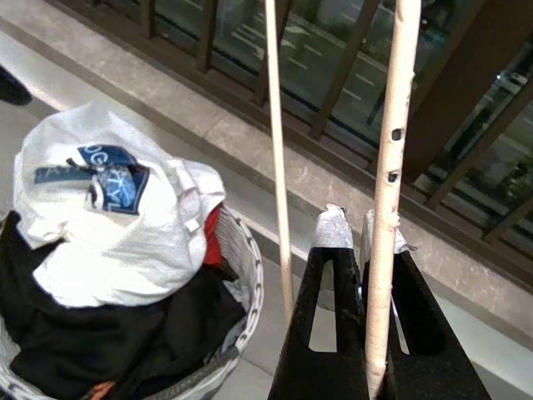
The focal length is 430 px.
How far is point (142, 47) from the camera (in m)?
0.81
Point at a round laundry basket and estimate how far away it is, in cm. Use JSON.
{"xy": [242, 258], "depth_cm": 66.6}
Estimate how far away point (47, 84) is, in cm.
91.5
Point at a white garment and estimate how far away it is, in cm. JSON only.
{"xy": [128, 212], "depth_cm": 45.7}
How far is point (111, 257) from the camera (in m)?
0.49
